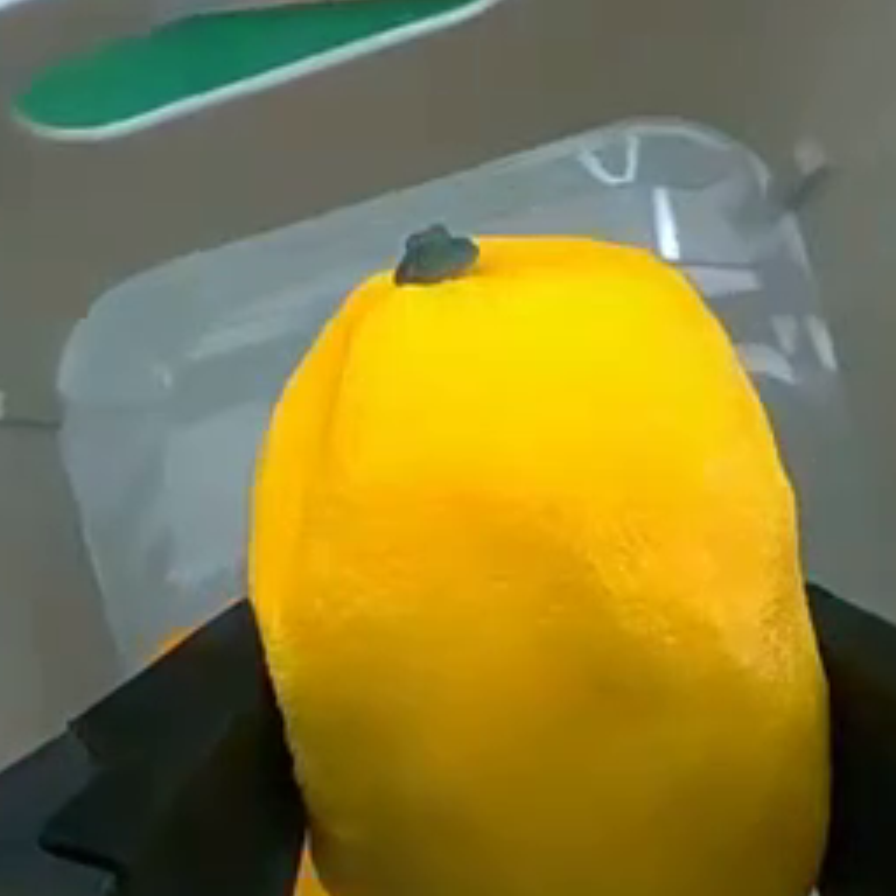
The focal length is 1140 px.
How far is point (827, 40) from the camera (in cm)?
13.1
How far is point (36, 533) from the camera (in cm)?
17.8
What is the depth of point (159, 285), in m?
0.18
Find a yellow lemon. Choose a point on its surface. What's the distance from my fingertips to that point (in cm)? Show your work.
Where the fingertips would meet: at (538, 656), depth ≈ 11.0 cm
Yellow lemon: at (537, 621), depth ≈ 7.8 cm
Ahead = object depth − fingertip depth = 7.8 − 11.0 = -3.2 cm
Right of the fingertips ≈ -0.3 cm
Down from the fingertips ≈ -0.8 cm
Distance = √(ahead² + right² + down²) = √((-3.2)² + (-0.3)² + (-0.8)²) = 3.3 cm
